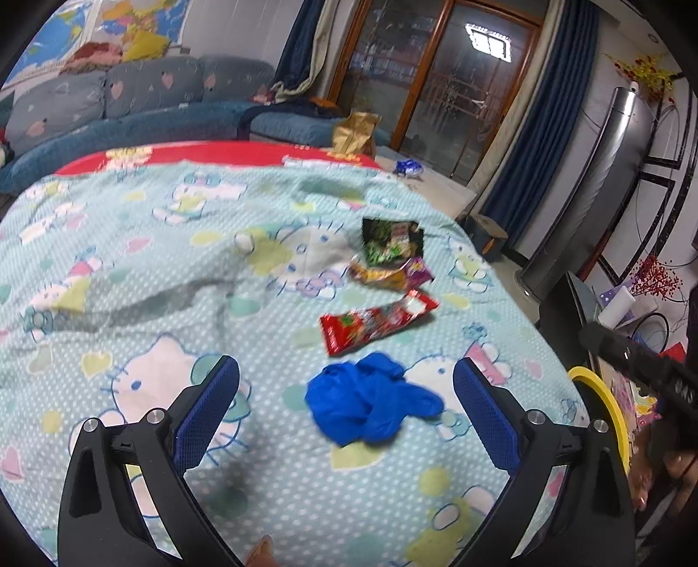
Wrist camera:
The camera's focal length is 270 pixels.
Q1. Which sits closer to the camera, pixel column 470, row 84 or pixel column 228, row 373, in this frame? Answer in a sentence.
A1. For pixel column 470, row 84 versus pixel column 228, row 373, closer to the camera is pixel column 228, row 373.

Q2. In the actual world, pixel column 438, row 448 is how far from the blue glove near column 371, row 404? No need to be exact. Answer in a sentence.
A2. The Euclidean distance from pixel column 438, row 448 to the blue glove near column 371, row 404 measures 0.06 meters.

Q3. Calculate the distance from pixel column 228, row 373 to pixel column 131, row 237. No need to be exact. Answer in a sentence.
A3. As the crow flies, pixel column 228, row 373 to pixel column 131, row 237 is 0.21 meters.

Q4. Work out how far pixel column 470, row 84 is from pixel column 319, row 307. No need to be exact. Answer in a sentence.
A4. Between pixel column 470, row 84 and pixel column 319, row 307, the distance is 2.51 meters.

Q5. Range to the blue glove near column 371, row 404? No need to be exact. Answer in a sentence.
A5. The scene depth at the blue glove near column 371, row 404 is 0.14 meters.

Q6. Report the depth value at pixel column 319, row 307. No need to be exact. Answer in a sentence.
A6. The z-distance from the camera to pixel column 319, row 307 is 0.22 meters.

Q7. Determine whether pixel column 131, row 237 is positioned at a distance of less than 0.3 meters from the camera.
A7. Yes.

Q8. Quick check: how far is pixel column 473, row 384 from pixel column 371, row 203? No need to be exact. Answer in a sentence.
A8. The straight-line distance between pixel column 473, row 384 and pixel column 371, row 203 is 0.34 meters.

